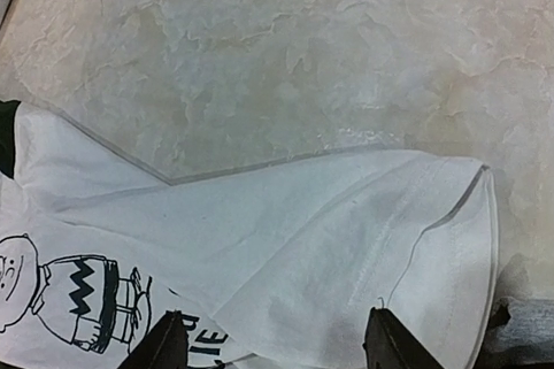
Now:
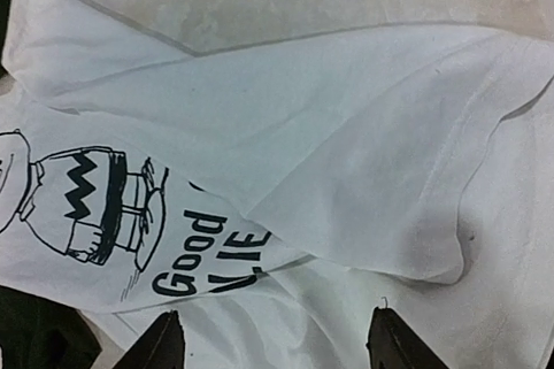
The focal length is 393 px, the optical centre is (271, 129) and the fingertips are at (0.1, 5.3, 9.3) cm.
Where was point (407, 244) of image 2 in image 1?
[335, 344]
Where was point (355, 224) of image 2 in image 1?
[292, 329]
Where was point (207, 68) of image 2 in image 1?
[175, 198]
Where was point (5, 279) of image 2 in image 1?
[20, 362]
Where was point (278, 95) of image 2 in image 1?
[231, 222]
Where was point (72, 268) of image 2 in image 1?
[77, 355]
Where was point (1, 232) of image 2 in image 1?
[16, 323]
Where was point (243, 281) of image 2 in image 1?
out of view
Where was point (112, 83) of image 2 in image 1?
[103, 206]
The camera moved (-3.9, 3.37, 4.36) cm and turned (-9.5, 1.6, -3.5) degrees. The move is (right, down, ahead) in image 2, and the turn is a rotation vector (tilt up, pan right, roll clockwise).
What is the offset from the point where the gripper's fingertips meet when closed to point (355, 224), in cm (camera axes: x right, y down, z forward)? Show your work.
In image 1: (292, 329)
Lens distortion: large, but it mostly cancels out here
Without the rotation = (292, 329) rotated by (9.5, -1.6, 3.5) degrees = (270, 253)
Parallax in x = 270 − 355 = -85 px
Pixels from centre = 270 − 271 = -1 px
Depth = (focal length × move right − pixels from centre × move ahead) ÷ parallax = (393 × (-3.9) − (-1) × 4.36) ÷ (-85) = (-1532.7 − (-4.36)) ÷ (-85) = -1528.34 ÷ (-85) = 18.0 cm
Right of the camera ≈ 4.0 cm
Down from the camera ≈ 4.5 cm
From the fingertips = (right, down, depth) − fingertips = (4.0, 4.5, 18.0) − (0.1, 5.3, 9.3) = (3.9, -0.8, 8.7) cm
Between the fingers? no
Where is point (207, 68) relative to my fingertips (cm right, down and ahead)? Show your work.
In image 1: (175, 198)
Lens distortion: small
Without the rotation = (175, 198) rotated by (9.5, -1.6, 3.5) degrees = (163, 126)
Parallax in y = 126 − 68 = 58 px
Pixels from centre = 126 − 129 = -3 px
Depth = (focal length × move down − pixels from centre × move ahead) ÷ parallax = (393 × 3.37 − (-3) × 4.36) ÷ 58 = (1324.41 − (-13.08)) ÷ 58 = 1337.49 ÷ 58 = 23.1 cm
Right of the camera = (x − centre x) × depth ÷ focal length = (207 − 271) × 23.1 ÷ 393 = -3.8 cm
Down from the camera = (y − centre y) × depth ÷ focal length = (68 − 129) × 23.1 ÷ 393 = -3.6 cm
From the fingertips = (right, down, depth) − fingertips = (-3.8, -3.6, 23.1) − (0.1, 5.3, 9.3) = (-3.9, -8.9, 13.8) cm
Between the fingers? no
